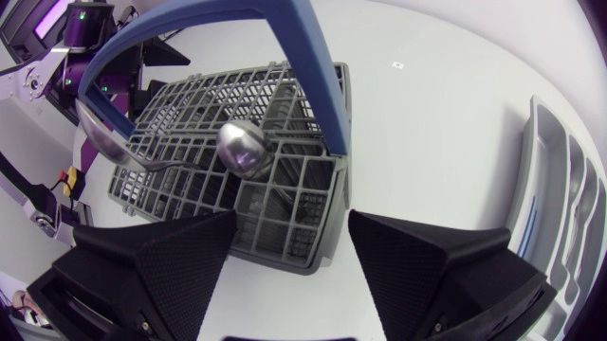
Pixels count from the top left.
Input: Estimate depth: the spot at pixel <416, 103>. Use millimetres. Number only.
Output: 257
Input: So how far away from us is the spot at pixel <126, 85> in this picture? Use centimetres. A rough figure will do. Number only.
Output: 20
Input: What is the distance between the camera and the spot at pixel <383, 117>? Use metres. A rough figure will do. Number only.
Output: 0.26
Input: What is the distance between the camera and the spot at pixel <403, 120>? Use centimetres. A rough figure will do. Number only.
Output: 25
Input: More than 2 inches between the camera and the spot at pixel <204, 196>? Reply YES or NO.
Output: YES
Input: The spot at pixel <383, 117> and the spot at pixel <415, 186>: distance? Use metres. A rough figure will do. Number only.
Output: 0.10
